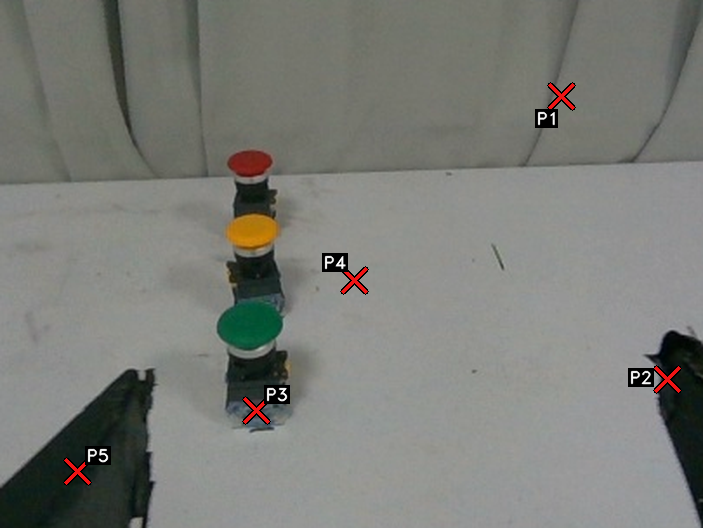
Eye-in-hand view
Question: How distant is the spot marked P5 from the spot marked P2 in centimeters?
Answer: 8.0 cm

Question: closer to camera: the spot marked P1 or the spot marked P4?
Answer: the spot marked P4

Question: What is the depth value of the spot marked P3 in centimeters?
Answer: 41.8 cm

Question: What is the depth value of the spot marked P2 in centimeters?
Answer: 10.2 cm

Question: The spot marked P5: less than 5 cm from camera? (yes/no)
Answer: no

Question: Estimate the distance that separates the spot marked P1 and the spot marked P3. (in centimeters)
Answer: 43.1 cm

